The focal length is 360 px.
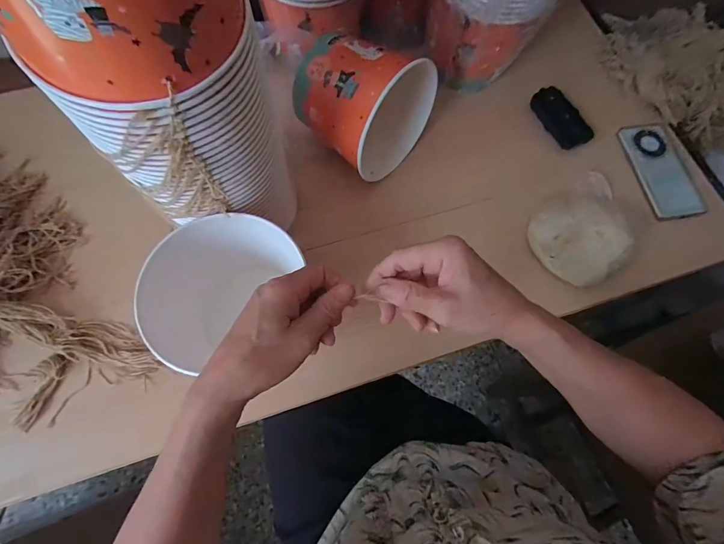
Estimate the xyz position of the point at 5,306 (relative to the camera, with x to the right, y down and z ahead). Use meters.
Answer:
(-0.430, 0.041, 0.440)

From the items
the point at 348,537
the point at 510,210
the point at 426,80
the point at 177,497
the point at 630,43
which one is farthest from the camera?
the point at 630,43

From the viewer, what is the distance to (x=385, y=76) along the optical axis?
0.42 metres

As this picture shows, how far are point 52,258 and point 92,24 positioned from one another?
424 millimetres

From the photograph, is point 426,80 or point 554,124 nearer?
point 426,80

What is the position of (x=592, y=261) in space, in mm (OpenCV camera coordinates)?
(295, -13, 466)

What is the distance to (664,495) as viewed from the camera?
0.31m

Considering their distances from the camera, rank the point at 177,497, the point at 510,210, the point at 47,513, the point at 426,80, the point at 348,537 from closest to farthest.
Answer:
the point at 177,497
the point at 348,537
the point at 426,80
the point at 510,210
the point at 47,513

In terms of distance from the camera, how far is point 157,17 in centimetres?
20.5

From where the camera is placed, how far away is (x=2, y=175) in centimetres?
52.6

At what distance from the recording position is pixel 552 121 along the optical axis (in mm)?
568

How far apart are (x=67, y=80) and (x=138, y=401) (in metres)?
0.36

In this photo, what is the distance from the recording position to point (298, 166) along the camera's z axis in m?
0.53

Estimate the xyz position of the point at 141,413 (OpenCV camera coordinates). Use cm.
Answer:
(-26.6, 16.9, 43.7)

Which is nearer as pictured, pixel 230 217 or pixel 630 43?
pixel 230 217

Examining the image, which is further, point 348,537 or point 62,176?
point 62,176

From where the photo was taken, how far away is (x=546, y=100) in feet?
1.88

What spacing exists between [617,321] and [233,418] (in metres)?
1.03

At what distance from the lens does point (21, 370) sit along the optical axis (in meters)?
0.45

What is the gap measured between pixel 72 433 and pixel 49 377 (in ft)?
0.25

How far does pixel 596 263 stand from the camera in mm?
467

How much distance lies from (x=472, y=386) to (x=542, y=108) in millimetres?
762

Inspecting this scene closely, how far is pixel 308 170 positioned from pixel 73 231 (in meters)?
0.34
